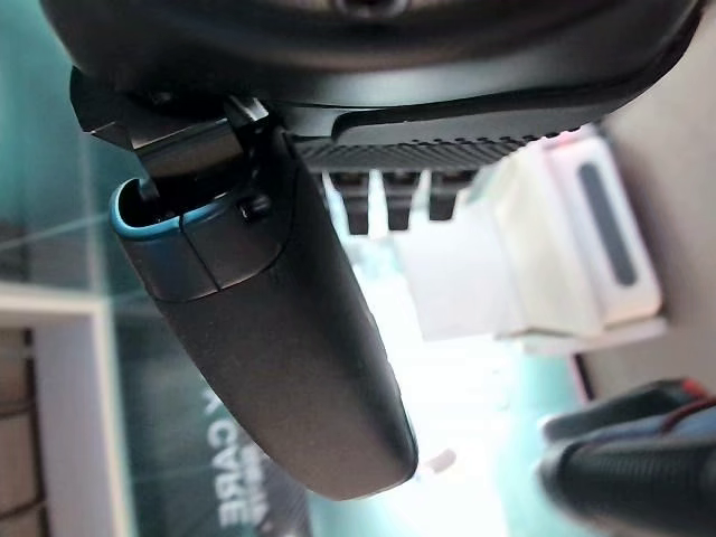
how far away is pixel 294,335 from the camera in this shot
I'd estimate 6.7 cm.
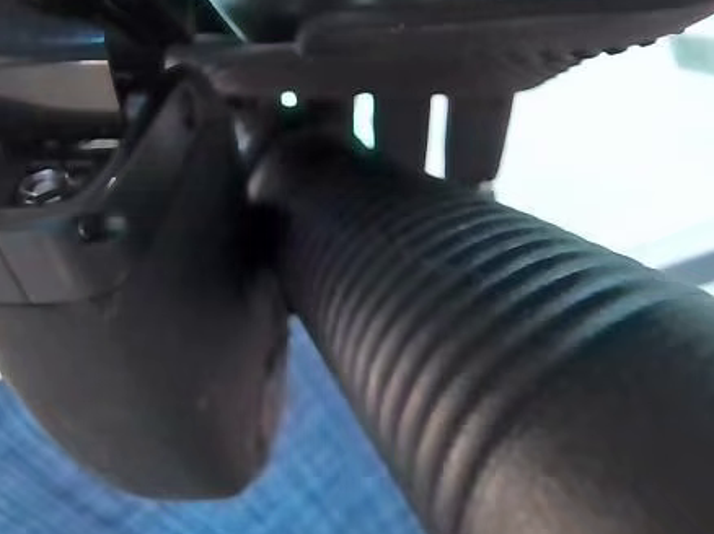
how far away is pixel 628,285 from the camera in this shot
I'd estimate 5.0 cm.
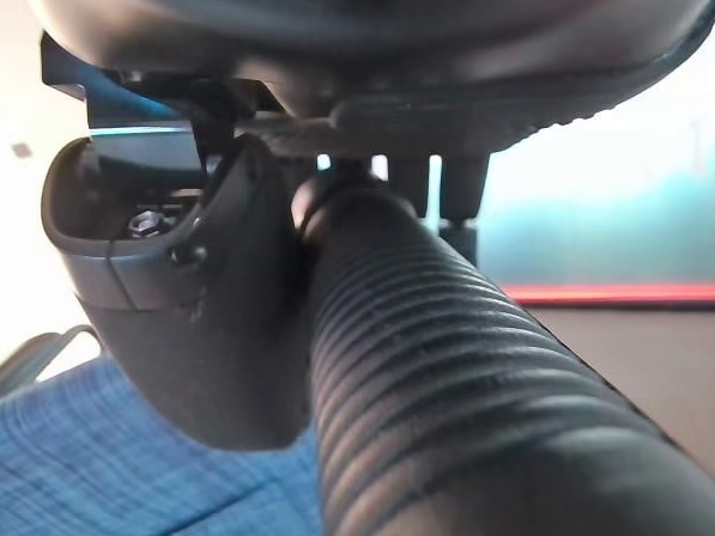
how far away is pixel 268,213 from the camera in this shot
I'd estimate 6.6 cm.
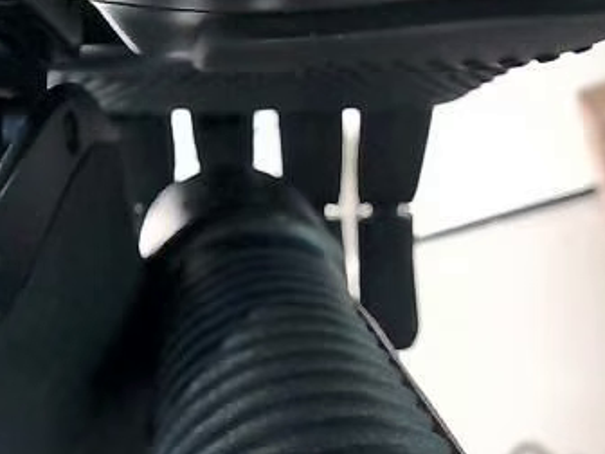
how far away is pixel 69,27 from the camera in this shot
I'd estimate 6.5 cm.
